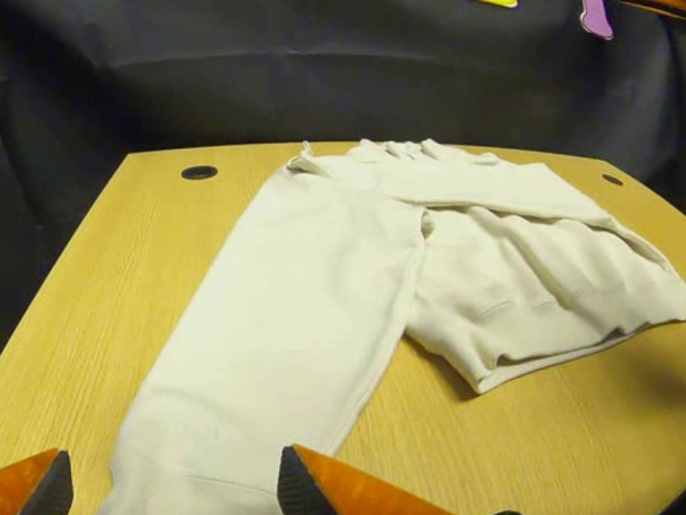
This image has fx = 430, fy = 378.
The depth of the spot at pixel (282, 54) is 0.659 meters.
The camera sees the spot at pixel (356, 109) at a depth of 0.748 meters.
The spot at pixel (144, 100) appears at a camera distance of 0.638 meters.
